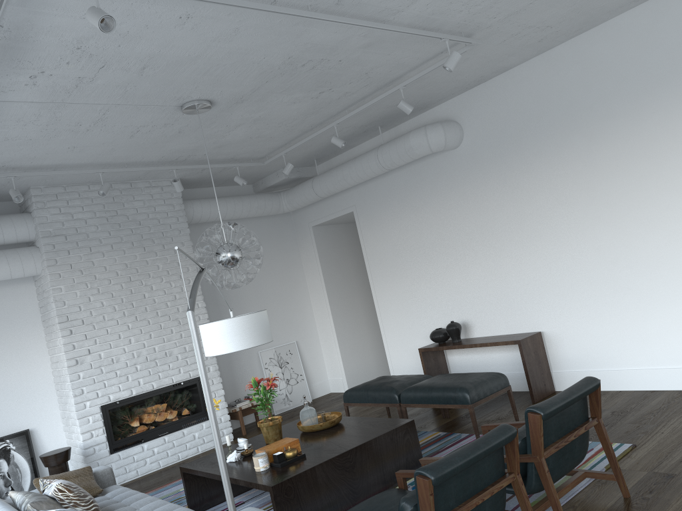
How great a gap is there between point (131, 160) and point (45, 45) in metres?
2.65

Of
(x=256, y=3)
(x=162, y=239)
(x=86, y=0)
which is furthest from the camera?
(x=162, y=239)

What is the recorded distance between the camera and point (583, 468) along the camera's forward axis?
382 centimetres

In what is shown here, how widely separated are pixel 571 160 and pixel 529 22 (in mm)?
1397

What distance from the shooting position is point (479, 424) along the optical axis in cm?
539

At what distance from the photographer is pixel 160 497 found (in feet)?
17.5

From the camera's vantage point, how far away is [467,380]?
5093mm

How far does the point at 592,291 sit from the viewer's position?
552cm

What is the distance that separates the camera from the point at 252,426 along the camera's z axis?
25.0 feet

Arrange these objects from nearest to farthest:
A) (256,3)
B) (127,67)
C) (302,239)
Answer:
(256,3) → (127,67) → (302,239)

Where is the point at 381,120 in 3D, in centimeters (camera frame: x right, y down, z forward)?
(46, -152, 664)

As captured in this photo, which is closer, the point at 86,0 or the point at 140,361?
the point at 86,0

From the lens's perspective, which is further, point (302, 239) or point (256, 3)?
point (302, 239)

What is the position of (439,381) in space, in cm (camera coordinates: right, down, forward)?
(88, 113, 530)

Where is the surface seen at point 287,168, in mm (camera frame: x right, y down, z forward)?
(-619, -1011, 6820)

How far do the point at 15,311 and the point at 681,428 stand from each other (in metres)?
6.32

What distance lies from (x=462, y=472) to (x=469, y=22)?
3302mm

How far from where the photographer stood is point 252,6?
3311 millimetres

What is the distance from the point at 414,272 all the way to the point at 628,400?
282cm

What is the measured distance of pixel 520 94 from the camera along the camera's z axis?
5.79 m

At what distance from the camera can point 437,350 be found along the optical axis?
256 inches

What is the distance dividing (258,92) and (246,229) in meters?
1.14

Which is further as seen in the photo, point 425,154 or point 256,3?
point 425,154
